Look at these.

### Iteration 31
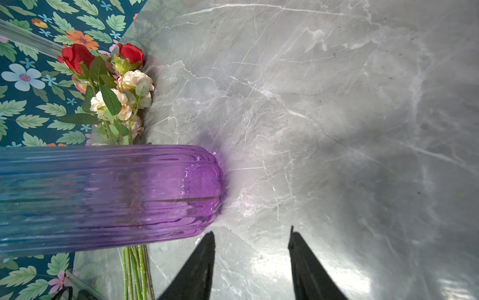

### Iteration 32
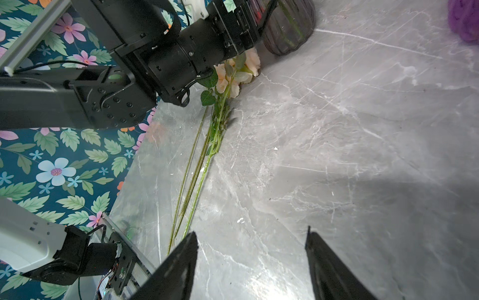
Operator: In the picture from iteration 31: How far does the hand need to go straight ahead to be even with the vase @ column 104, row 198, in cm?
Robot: 5.3 cm
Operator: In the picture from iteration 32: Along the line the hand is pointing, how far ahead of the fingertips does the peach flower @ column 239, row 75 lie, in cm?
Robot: 30.1 cm
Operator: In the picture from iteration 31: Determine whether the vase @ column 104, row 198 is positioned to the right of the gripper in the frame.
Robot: no
